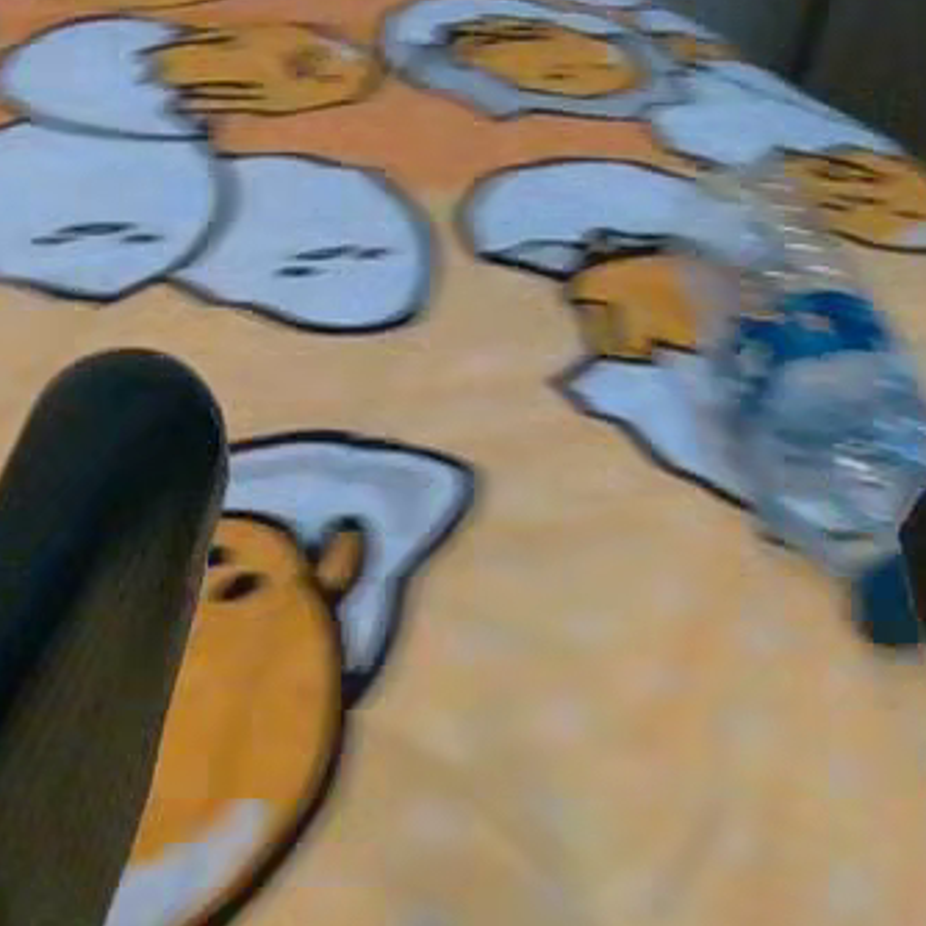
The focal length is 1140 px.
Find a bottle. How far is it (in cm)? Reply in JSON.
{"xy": [835, 439], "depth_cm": 34.2}
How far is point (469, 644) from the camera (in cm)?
28.4
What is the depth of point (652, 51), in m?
0.701
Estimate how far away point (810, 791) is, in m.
0.270
